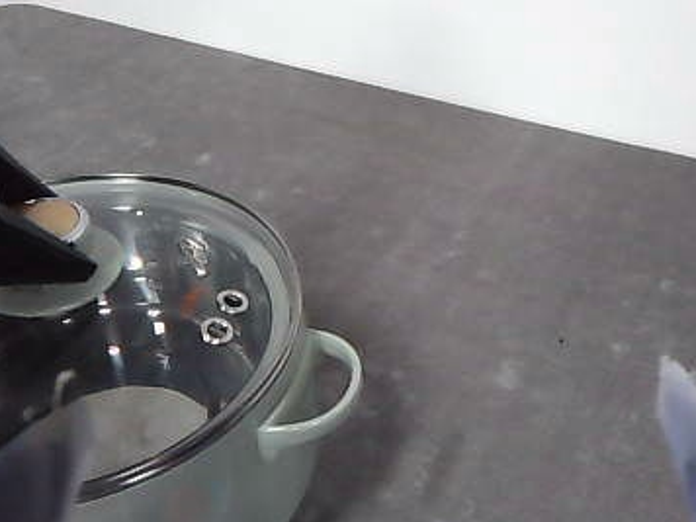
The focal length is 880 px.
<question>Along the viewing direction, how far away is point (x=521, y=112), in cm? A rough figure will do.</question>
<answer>85</answer>
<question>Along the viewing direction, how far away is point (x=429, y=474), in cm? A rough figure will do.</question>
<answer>54</answer>
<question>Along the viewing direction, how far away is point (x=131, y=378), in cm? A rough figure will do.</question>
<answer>55</answer>
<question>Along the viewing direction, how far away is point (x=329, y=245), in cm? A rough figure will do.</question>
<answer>70</answer>
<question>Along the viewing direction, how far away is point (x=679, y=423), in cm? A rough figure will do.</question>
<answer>13</answer>
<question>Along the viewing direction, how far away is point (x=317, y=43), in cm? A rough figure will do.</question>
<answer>90</answer>
